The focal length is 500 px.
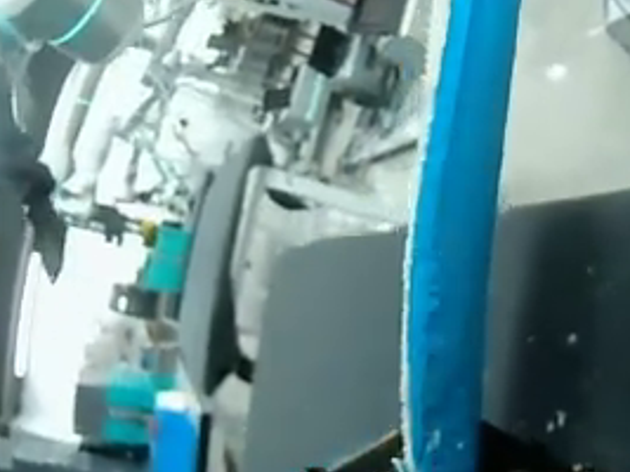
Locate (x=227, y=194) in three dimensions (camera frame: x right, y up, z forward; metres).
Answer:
(-0.266, 0.122, 1.487)

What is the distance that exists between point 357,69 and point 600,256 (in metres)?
2.141

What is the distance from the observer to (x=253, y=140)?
52.64 inches

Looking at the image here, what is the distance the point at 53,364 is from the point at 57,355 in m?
0.111

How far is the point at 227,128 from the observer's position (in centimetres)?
448.0

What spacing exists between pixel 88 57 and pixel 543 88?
127.1cm

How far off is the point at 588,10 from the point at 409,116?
87.7cm

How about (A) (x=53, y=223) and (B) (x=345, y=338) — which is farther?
(B) (x=345, y=338)

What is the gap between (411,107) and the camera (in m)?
1.961

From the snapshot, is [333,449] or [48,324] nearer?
[333,449]

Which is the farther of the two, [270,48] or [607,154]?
[270,48]

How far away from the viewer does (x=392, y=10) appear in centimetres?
175.9

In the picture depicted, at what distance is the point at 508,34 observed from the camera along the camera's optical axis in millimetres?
59

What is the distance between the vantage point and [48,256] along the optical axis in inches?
13.17

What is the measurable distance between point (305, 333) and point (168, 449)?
1.066 metres

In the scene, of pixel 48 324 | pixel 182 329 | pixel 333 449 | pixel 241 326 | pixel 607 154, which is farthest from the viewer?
pixel 48 324

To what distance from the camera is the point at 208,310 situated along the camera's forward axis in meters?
1.335

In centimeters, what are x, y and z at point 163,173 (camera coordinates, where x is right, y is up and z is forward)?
(-112.1, 44.7, 352.3)

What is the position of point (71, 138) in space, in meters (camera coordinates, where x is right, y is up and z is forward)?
(-0.693, 0.264, 1.257)

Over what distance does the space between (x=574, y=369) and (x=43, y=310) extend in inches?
204.13

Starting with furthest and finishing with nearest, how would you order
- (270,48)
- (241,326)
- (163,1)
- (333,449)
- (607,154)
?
(270,48), (163,1), (241,326), (607,154), (333,449)

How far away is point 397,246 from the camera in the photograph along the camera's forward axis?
378 millimetres

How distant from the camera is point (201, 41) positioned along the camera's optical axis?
366.5 cm
